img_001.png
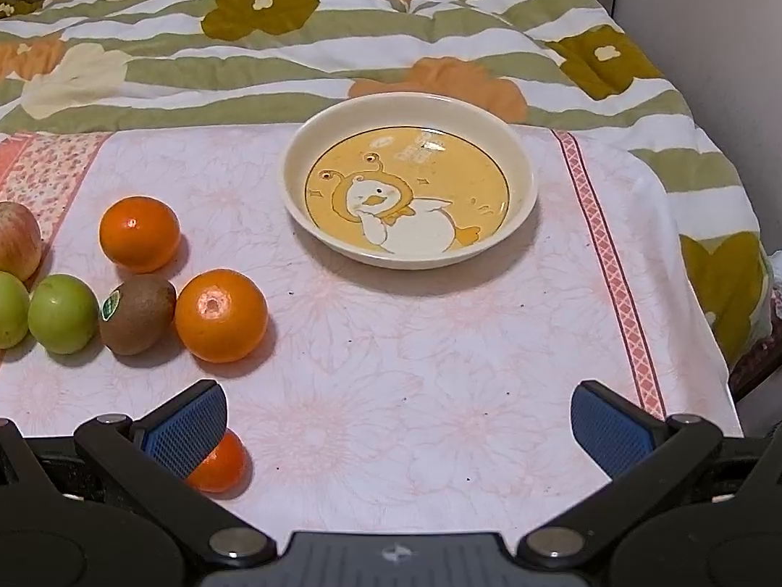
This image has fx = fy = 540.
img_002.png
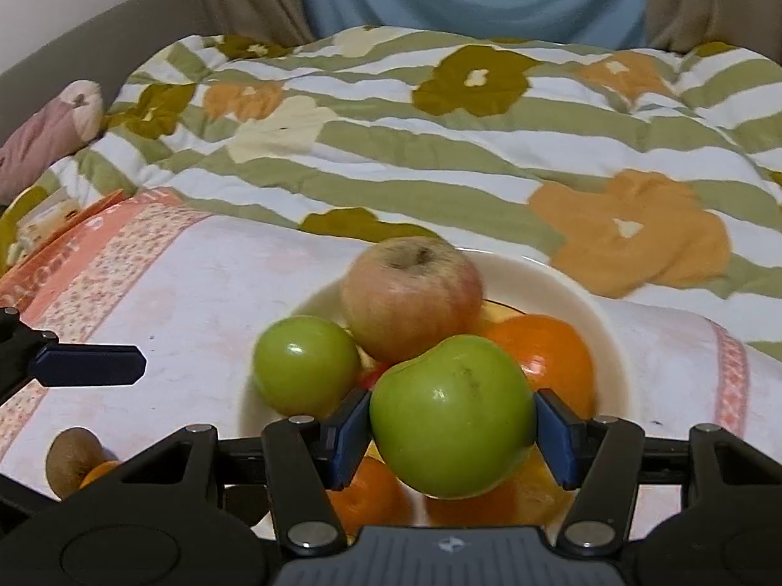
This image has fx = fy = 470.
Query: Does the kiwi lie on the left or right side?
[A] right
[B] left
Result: B
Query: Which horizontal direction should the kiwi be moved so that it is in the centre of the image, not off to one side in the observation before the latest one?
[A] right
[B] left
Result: A
